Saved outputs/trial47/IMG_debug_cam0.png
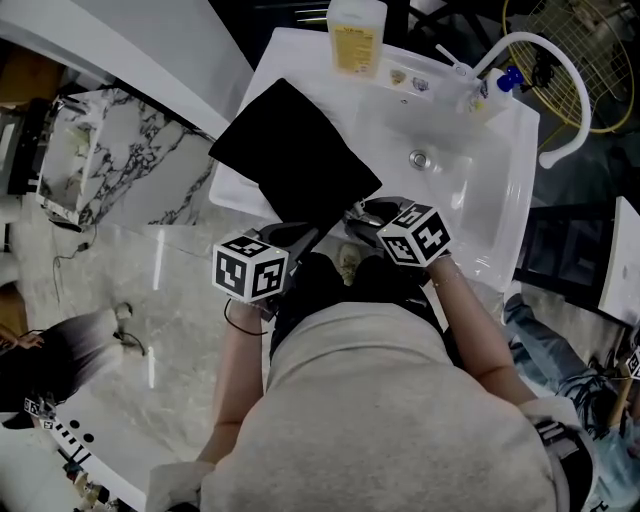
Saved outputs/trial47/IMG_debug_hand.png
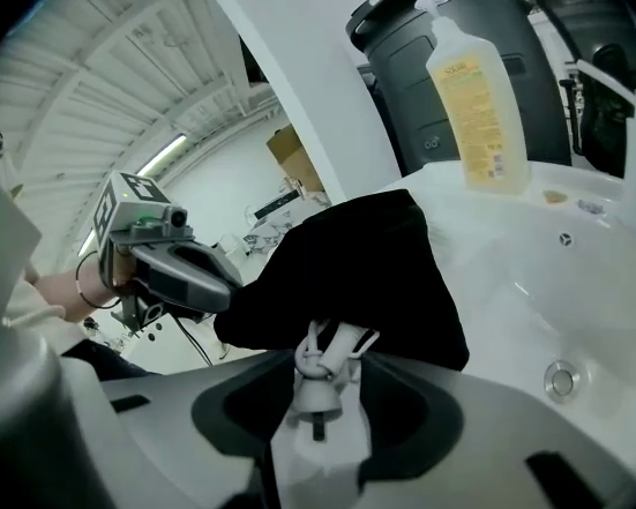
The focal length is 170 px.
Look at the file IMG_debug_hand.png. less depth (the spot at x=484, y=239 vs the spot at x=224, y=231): the spot at x=484, y=239
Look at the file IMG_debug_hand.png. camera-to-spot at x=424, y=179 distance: 359 mm
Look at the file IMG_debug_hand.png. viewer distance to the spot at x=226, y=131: 3142 mm
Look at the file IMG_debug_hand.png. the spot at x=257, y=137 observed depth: 3334 mm
